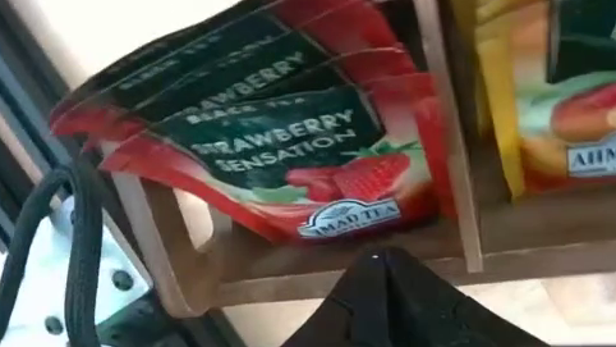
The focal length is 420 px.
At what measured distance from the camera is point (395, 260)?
92 mm

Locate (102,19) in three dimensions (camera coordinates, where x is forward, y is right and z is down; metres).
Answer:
(0.163, -0.077, -0.058)

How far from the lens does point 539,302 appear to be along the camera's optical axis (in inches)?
5.23

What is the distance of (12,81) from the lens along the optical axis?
177 mm

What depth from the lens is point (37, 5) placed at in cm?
17.0

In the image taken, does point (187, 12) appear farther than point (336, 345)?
Yes

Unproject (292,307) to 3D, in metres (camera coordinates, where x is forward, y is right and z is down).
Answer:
(0.169, -0.006, 0.055)

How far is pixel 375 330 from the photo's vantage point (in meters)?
0.062

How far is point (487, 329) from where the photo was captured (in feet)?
0.195

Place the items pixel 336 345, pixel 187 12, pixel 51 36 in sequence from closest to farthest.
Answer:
pixel 336 345 < pixel 187 12 < pixel 51 36

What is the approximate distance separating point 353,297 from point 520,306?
0.093m

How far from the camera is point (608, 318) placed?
0.125 metres

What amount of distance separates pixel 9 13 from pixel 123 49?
54 mm

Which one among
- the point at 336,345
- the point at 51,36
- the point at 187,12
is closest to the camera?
the point at 336,345

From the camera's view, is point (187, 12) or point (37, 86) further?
point (37, 86)

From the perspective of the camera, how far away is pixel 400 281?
0.081 metres

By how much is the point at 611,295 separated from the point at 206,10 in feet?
0.540

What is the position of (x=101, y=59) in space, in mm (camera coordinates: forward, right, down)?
(168, -80, -44)

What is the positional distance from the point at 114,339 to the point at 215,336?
0.039 m

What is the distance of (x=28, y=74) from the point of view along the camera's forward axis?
180mm

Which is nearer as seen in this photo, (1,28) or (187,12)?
(187,12)
